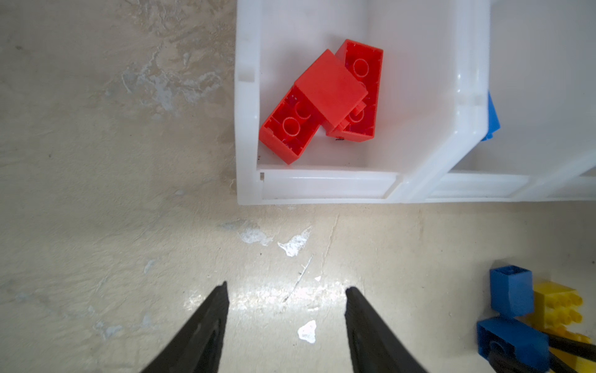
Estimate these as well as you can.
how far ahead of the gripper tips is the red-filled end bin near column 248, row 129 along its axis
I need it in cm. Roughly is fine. 3 centimeters
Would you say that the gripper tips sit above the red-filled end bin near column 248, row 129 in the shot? No
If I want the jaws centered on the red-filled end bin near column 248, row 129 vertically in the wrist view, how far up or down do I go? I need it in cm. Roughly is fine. Up: 7 centimeters
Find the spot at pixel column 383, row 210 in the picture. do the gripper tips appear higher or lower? Lower
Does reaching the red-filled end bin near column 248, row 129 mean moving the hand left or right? Left
